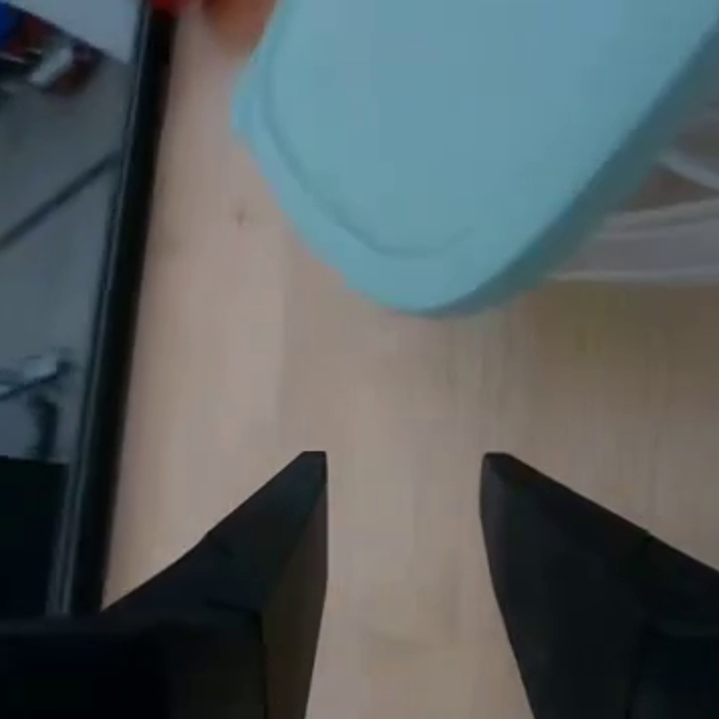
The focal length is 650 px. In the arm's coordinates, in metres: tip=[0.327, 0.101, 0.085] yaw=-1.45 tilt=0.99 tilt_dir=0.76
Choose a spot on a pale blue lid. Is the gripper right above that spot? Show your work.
Pale blue lid: pixel (456, 123)
Where the gripper would land: (618, 537)
Gap right in the picture ≈ 0.009 m (measured in the arm's xy plane; from this camera angle, the point appears left of the landing spot)
Gap up in the picture ≈ 0.079 m
Picture right, in the arm's axes = (cos(yaw), sin(yaw)) = (cos(-1.45), sin(-1.45)) = (0.121, -0.993)
Picture up, in the arm's axes = (-sin(yaw), cos(yaw)) = (0.993, 0.121)
Move = gap right * picture right + gap up * picture up = 0.009 * (0.121, -0.993) + 0.079 * (0.993, 0.121) = (0.080, 0.001) m
Goal = tip + move = (0.327, 0.101) + (0.080, 0.001) = (0.407, 0.102) m
Length of the move = sqrt(0.080^2 + 0.001^2) = 0.080 m
Lined up (within 0.02 m)? 0.080 >= 0.02, so no
